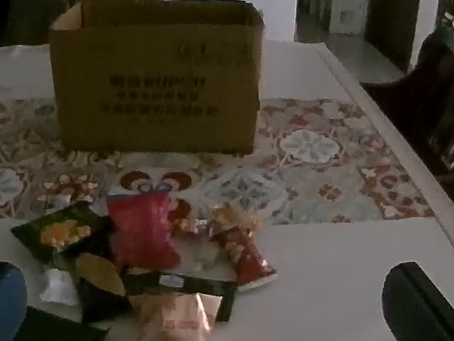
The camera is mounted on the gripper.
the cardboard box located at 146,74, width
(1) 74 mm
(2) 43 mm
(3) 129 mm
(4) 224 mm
4
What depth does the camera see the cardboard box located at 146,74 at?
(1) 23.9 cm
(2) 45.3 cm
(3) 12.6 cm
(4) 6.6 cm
2
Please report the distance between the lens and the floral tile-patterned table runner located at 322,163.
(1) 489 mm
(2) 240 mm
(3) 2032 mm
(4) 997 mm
1
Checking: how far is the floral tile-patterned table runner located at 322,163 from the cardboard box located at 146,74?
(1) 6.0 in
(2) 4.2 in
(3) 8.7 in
3
